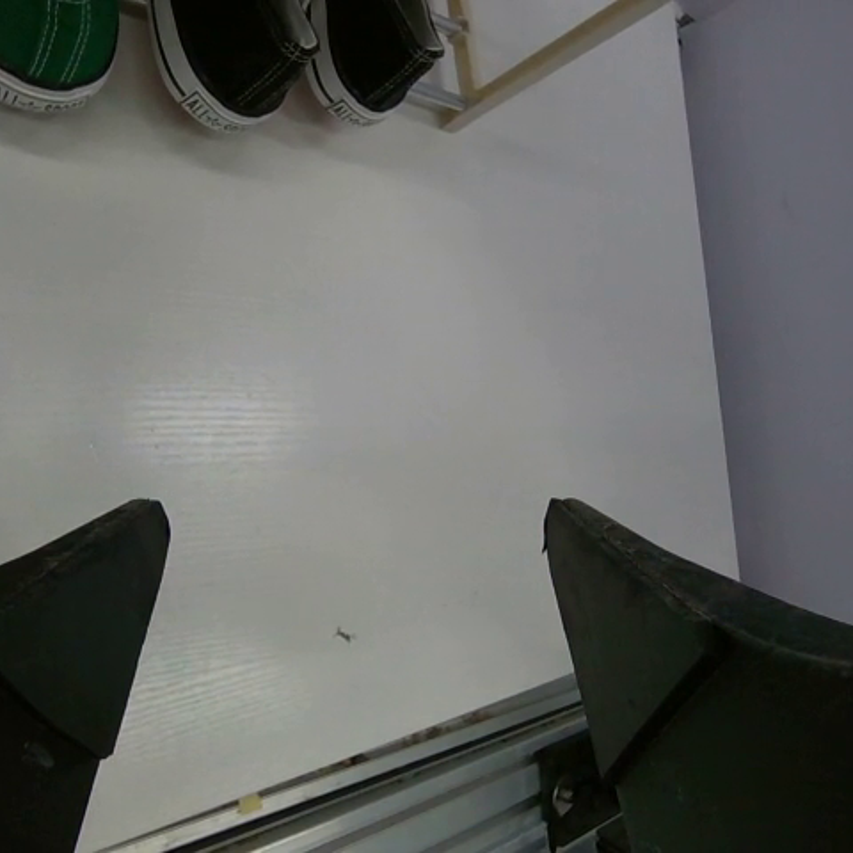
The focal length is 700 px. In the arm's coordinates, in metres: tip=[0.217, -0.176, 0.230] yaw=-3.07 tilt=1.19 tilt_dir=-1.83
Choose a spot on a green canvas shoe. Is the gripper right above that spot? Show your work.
Green canvas shoe: pixel (39, 54)
Going straight down, the gripper lands at: (62, 542)
Offset right in the image ≈ -0.043 m
Offset up in the image ≈ 0.185 m
Image right, in the arm's axes = (cos(yaw), sin(yaw)) = (cos(-3.07), sin(-3.07)) = (-0.997, -0.072)
Image up, in the arm's axes = (-sin(yaw), cos(yaw)) = (0.072, -0.997)
Move = offset right × image right + offset up × image up = -0.043 × (-0.997, -0.072) + 0.185 × (0.072, -0.997) = (0.056, -0.181) m
Goal = tip + move = (0.217, -0.176) + (0.056, -0.181) = (0.273, -0.357) m
Distance to move = √(0.056² + (-0.181)²) = 0.189 m
Lined up (within 0.02 m)? 0.189 ≥ 0.02, so no
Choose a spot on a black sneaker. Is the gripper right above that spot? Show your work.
Black sneaker: pixel (231, 57)
Going straight down, the gripper lands at: (62, 542)
Offset right in the image ≈ 0.035 m
Offset up in the image ≈ 0.219 m
Image right, in the arm's axes = (cos(yaw), sin(yaw)) = (cos(-3.07), sin(-3.07)) = (-0.997, -0.072)
Image up, in the arm's axes = (-sin(yaw), cos(yaw)) = (0.072, -0.997)
Move = offset right × image right + offset up × image up = 0.035 × (-0.997, -0.072) + 0.219 × (0.072, -0.997) = (-0.019, -0.221) m
Goal = tip + move = (0.217, -0.176) + (-0.019, -0.221) = (0.198, -0.397) m
Distance to move = √((-0.019)² + (-0.221)²) = 0.222 m
Lined up (within 0.02 m)? 0.222 ≥ 0.02, so no
